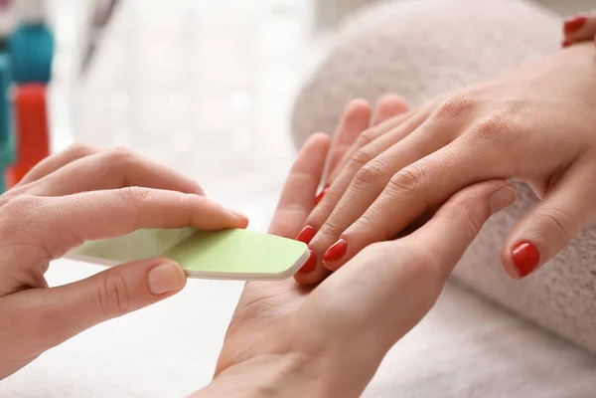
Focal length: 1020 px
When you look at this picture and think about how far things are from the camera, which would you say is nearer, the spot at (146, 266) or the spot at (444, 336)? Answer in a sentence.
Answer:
Weighing the spot at (146, 266) against the spot at (444, 336) for camera distance, the nearer is the spot at (146, 266).
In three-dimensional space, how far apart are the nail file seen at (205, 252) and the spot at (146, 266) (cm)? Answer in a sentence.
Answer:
The distance from the nail file seen at (205, 252) to the spot at (146, 266) is 2.5 centimeters.
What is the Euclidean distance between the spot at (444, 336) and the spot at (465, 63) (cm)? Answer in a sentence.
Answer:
The distance of the spot at (444, 336) from the spot at (465, 63) is about 15.9 centimeters.
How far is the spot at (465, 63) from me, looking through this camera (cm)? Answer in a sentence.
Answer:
The spot at (465, 63) appears at a camera distance of 53.2 centimeters.
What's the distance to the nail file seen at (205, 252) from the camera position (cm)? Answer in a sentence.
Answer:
Measured from the camera, the nail file seen at (205, 252) is 38.7 centimeters away.
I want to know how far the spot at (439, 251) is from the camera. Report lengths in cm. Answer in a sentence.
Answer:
In this image, the depth of the spot at (439, 251) is roughly 36.3 centimeters.
